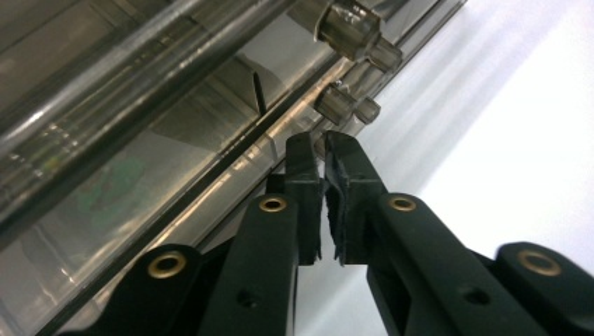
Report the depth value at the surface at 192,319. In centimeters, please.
5.4 centimeters
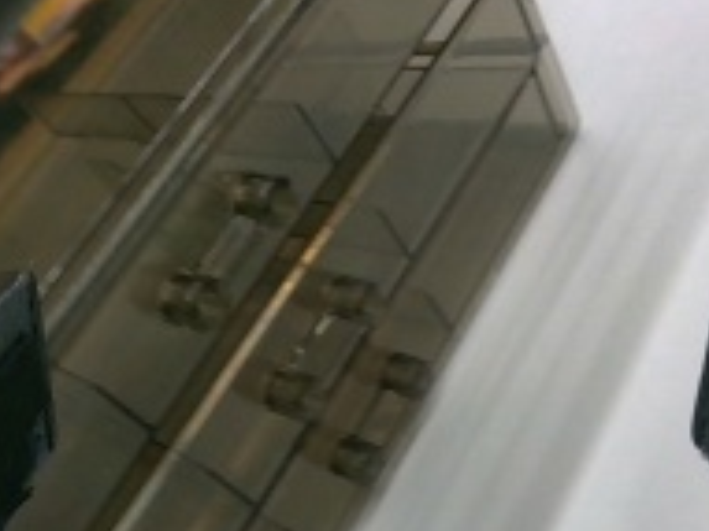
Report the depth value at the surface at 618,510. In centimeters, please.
17.9 centimeters
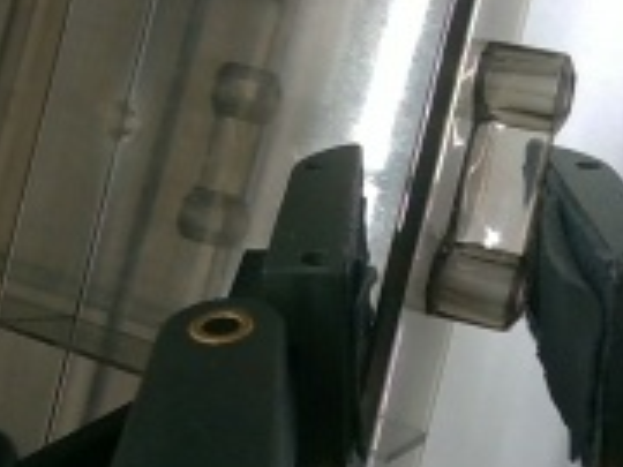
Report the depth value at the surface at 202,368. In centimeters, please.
7.0 centimeters
